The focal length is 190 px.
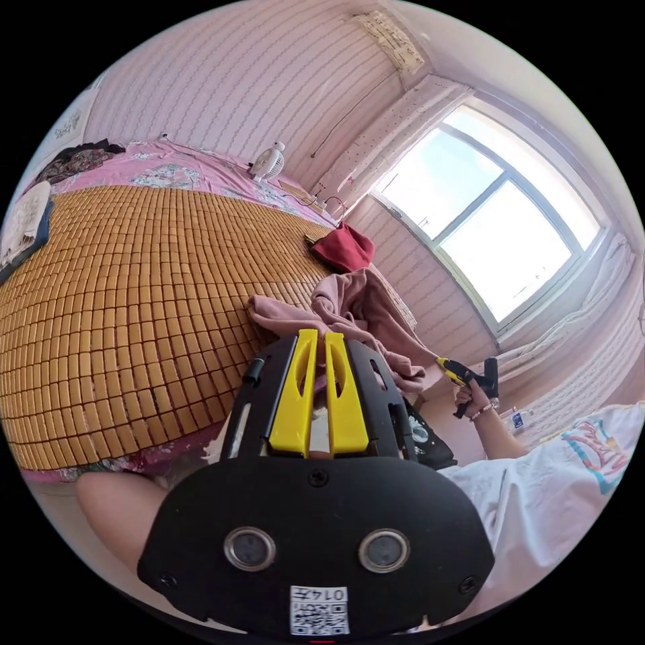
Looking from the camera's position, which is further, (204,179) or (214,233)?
(204,179)

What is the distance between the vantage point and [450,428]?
40.96 inches

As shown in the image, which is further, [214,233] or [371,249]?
[371,249]

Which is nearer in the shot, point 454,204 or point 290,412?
point 290,412

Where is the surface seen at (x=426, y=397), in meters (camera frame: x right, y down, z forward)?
(1.032, 0.736, 1.625)

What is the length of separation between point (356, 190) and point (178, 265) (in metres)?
1.909

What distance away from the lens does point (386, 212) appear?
1.654m

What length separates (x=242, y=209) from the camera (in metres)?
0.663

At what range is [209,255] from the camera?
0.420m

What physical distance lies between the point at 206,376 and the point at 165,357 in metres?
0.072

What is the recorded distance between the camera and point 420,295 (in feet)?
5.128

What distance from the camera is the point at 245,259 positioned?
1.604ft

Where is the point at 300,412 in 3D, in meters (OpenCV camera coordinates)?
(-0.009, 0.036, 0.070)

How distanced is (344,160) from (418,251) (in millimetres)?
1348

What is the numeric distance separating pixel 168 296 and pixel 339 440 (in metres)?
0.389

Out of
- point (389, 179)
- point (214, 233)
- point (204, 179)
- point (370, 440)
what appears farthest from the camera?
point (389, 179)

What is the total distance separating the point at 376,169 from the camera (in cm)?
148.1

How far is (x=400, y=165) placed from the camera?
60.97 inches

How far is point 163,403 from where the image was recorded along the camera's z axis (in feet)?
0.629

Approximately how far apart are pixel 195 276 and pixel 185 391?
25.1 centimetres

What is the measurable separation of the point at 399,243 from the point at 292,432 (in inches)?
75.10

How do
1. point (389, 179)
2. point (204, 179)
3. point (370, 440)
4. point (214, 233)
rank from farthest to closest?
point (389, 179), point (204, 179), point (214, 233), point (370, 440)

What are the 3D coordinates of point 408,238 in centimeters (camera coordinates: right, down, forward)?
(80.3, -79.2, 157.0)
